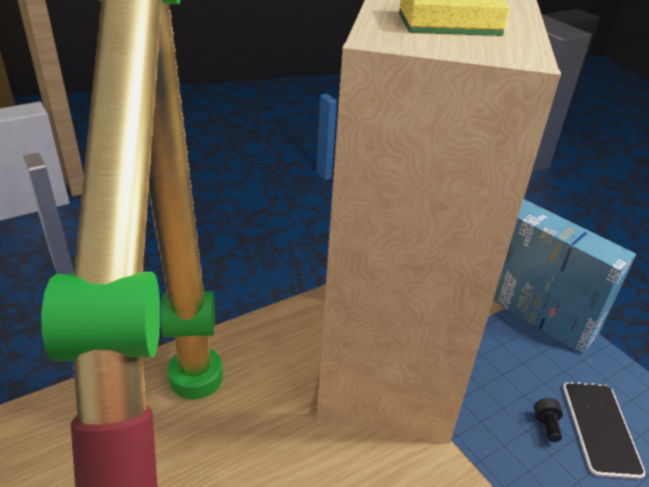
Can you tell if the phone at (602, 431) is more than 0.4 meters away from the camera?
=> yep
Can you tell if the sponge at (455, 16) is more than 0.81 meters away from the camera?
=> nope
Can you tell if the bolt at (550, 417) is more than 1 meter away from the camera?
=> nope
